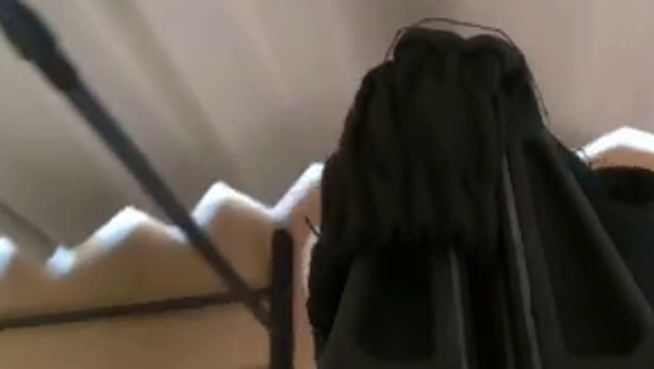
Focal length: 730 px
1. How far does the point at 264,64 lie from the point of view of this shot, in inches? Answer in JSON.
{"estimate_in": 44.9}
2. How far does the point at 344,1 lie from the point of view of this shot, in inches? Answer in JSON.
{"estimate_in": 38.6}
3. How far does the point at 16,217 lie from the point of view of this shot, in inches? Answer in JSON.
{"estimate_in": 53.6}
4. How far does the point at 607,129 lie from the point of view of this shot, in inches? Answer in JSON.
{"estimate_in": 50.6}
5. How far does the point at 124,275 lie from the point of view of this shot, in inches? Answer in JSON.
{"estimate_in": 57.3}
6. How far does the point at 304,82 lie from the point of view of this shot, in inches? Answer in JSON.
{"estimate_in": 45.3}
